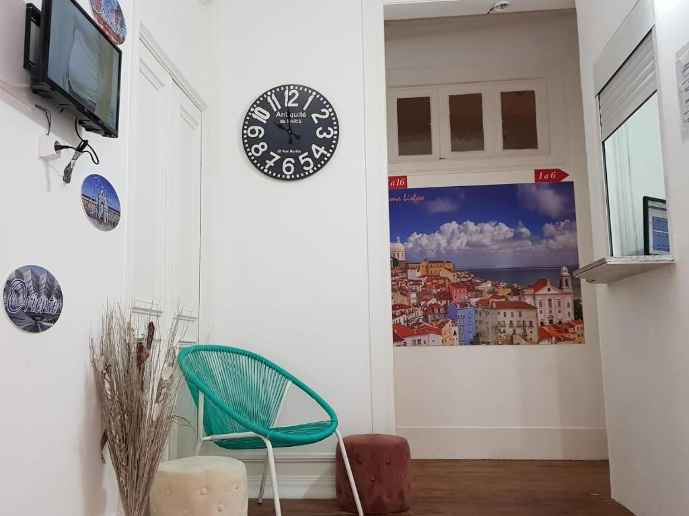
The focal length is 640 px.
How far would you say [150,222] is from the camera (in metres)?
2.76

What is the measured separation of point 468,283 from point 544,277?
1.75 feet

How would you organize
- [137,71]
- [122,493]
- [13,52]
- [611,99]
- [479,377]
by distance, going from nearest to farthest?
1. [13,52]
2. [122,493]
3. [137,71]
4. [611,99]
5. [479,377]

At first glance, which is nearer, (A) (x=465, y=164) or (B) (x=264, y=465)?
(B) (x=264, y=465)

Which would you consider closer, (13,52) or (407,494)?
(13,52)

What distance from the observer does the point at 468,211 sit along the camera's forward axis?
15.1ft

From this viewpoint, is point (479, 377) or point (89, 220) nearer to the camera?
point (89, 220)

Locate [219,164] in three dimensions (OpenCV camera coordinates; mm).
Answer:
(-709, -527, 3596)

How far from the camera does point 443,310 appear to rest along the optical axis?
15.0 ft

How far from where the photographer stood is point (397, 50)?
15.8ft

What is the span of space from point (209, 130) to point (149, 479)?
205cm

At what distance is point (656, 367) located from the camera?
8.57 ft

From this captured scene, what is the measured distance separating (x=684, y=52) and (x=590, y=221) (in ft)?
7.51

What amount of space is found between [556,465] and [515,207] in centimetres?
177

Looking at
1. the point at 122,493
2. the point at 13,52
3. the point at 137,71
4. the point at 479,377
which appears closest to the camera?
the point at 13,52

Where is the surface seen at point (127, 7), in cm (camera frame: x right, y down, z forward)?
(-84, -98, 247)

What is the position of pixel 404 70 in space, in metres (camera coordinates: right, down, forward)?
(0.45, -1.41, 4.79)

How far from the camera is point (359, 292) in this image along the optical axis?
136 inches

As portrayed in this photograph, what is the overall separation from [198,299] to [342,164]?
1.08 metres

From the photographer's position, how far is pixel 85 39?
6.48 feet

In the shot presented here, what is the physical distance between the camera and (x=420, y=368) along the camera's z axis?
4.49 m

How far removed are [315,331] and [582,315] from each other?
81.2 inches

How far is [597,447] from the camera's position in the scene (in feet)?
14.0
